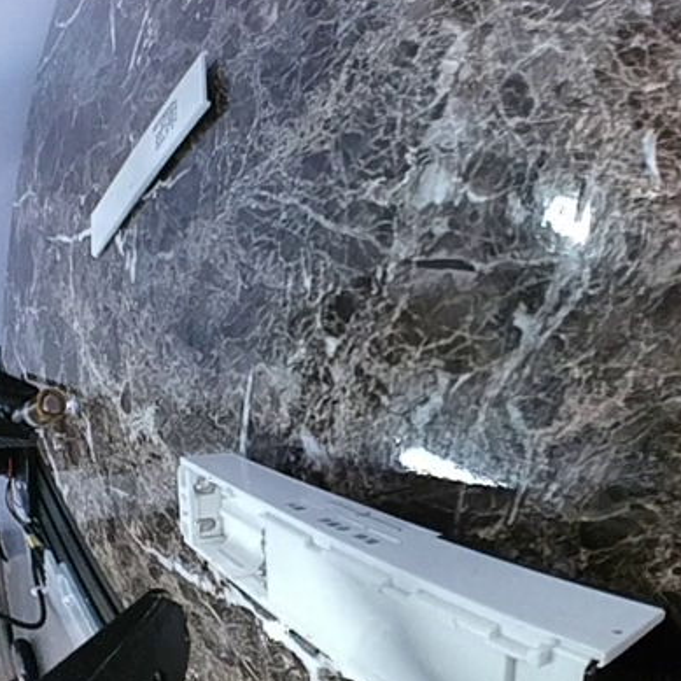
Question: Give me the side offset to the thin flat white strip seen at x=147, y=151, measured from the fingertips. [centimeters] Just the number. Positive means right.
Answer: -12.4

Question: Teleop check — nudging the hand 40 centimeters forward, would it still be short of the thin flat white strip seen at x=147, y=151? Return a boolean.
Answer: false

